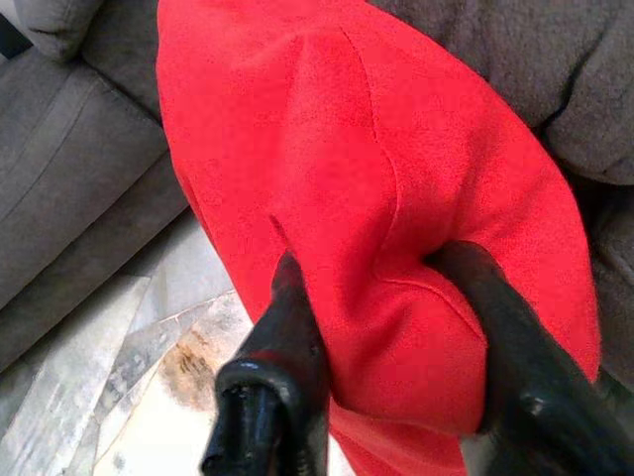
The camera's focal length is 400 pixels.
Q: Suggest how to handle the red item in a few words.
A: Pinch a fold and lift gently.
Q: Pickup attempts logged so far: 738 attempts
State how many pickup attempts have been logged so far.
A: So far, 738 attempts have been logged.
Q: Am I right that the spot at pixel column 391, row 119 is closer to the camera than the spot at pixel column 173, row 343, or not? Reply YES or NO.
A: YES
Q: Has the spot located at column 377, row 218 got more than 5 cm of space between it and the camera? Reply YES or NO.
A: YES
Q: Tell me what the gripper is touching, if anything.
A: The black gripper is pinching a soft, bright red fabric item.
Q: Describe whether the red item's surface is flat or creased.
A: Its surface is creased, with raised folds.
